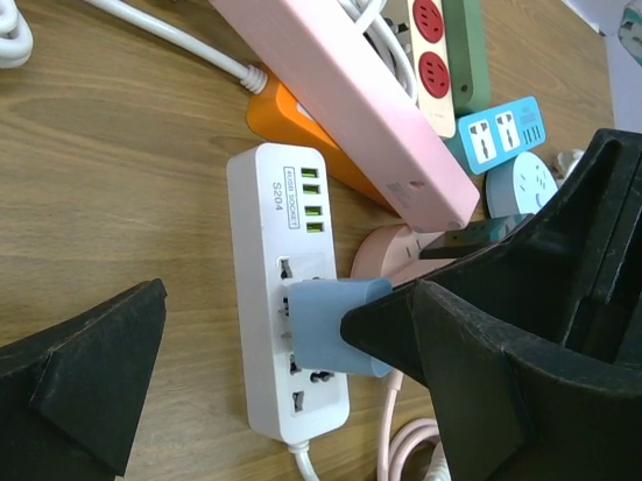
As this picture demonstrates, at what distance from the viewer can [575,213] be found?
0.138 m

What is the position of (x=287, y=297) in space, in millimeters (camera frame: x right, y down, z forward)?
(-16, 27, 218)

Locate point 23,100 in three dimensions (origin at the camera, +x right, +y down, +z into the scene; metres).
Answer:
(-0.131, -0.062, 0.194)

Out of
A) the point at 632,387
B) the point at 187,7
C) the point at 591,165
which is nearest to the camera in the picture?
the point at 632,387

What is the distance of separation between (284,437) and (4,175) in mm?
176

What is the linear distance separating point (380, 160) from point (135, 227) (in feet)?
0.453

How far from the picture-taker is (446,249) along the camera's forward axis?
29.7 cm

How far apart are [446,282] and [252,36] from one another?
15.6 cm

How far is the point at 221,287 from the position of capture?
0.248m

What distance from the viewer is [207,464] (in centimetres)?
23.2

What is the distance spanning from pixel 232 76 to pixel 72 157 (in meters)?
0.106

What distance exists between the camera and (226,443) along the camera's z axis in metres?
0.240

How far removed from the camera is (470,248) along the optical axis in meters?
0.281

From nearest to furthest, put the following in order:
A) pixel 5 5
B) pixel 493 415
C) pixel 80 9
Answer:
pixel 493 415 < pixel 5 5 < pixel 80 9

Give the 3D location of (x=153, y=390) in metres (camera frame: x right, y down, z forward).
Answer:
(-0.081, 0.073, 0.217)

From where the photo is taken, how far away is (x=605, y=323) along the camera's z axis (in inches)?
5.30

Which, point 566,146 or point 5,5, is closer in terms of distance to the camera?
point 5,5

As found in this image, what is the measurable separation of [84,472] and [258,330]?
0.143m

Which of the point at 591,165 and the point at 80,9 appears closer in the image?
the point at 591,165

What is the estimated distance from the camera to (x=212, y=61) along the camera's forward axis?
0.815 ft

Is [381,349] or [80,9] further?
[80,9]

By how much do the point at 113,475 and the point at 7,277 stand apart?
116 millimetres

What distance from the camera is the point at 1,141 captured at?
0.188 metres
